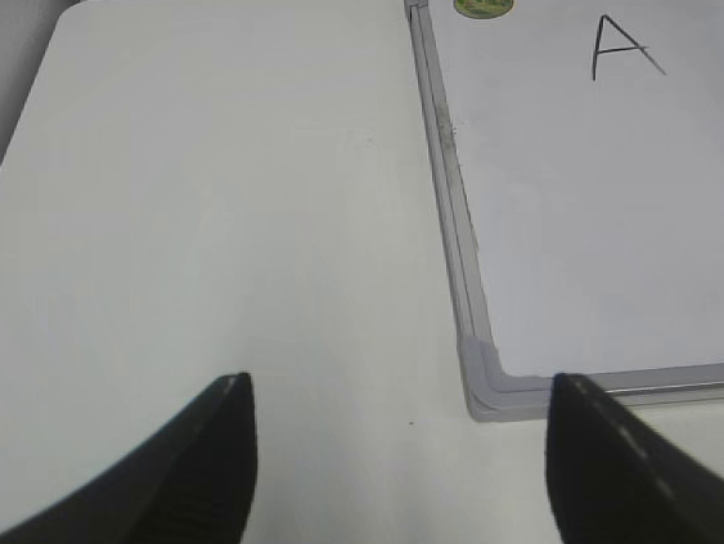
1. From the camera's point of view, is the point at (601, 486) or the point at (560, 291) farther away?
The point at (560, 291)
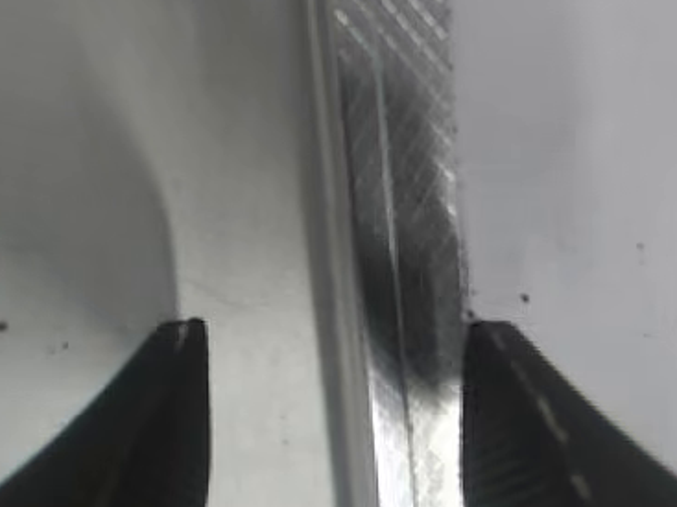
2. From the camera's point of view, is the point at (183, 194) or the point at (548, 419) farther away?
The point at (183, 194)
